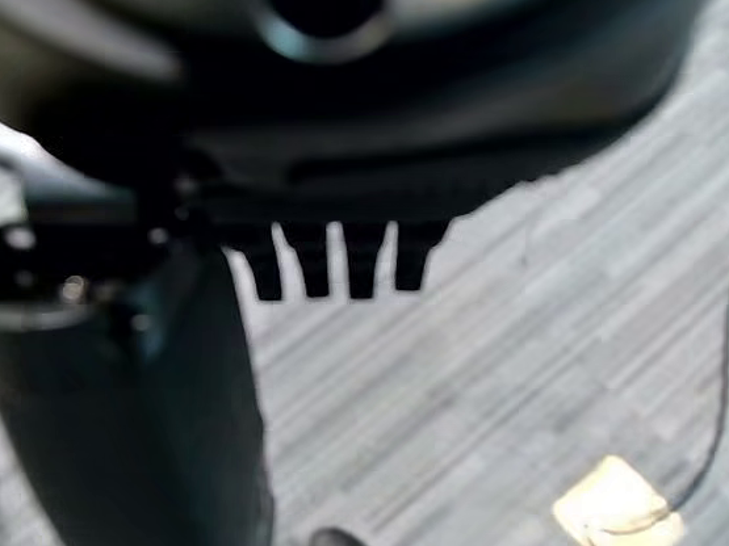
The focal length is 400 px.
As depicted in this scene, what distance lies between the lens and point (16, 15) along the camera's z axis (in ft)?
0.140

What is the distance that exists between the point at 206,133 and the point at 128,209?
2.4cm

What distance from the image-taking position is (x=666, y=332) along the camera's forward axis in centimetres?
70.4

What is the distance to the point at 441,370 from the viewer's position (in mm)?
674

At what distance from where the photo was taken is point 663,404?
0.655 meters

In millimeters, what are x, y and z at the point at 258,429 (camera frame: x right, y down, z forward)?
(-28, 41, 100)

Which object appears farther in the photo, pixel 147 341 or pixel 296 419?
pixel 296 419

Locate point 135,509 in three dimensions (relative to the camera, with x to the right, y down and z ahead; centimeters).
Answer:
(-4.4, 4.6, 7.3)

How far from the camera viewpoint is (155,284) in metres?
0.064

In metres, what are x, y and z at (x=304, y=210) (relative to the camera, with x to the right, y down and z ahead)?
(-0.011, -0.011, 0.072)

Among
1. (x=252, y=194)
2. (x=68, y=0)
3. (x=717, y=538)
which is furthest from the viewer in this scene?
(x=717, y=538)

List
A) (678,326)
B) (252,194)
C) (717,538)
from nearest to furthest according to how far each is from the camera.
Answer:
(252,194) → (717,538) → (678,326)

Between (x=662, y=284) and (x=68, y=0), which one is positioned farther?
(x=662, y=284)

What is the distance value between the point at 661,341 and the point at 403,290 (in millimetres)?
762

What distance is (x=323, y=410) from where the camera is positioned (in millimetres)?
652

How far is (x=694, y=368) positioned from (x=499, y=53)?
2.818 ft

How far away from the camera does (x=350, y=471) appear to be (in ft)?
2.005

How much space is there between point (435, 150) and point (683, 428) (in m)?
0.822

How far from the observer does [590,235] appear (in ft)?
2.554

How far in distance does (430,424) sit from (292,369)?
9.90 inches

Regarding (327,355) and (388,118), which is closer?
(388,118)

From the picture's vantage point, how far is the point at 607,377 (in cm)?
67.3

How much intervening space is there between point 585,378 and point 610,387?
4.2 cm
